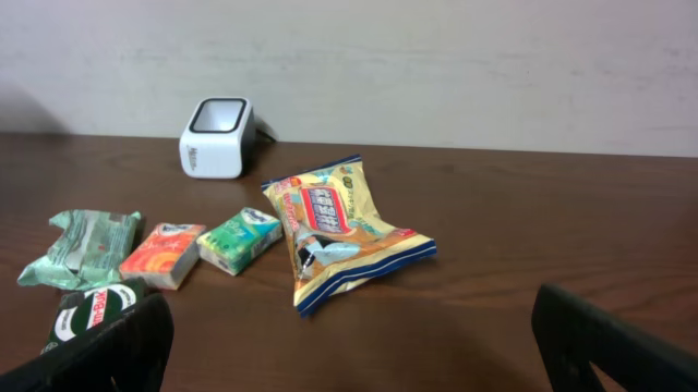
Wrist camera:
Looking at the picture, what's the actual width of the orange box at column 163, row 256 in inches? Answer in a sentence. The breadth of the orange box at column 163, row 256 is about 2.2 in.
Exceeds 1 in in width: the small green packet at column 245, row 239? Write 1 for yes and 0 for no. 1
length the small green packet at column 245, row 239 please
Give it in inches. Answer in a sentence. Measured along its longest side, the small green packet at column 245, row 239 is about 2.9 in.
